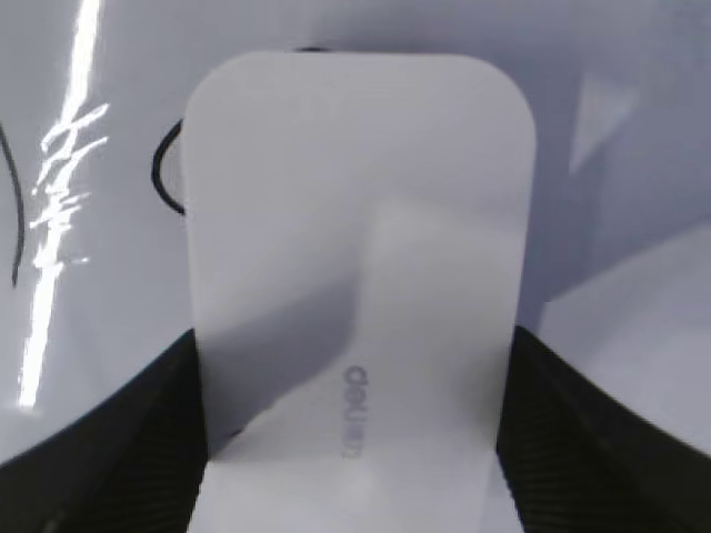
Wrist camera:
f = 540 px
Figure out the depth difference between the surface at (676, 57) and the closer surface at (327, 133)

2 centimeters

what depth is the surface at (466, 371) at

11 centimeters

Taking the surface at (448, 240) as the reference, how far behind it is the surface at (111, 391) in depth?

9 centimeters

Is the surface at (601, 444) located more distant from the camera compared to the surface at (196, 332)?

no

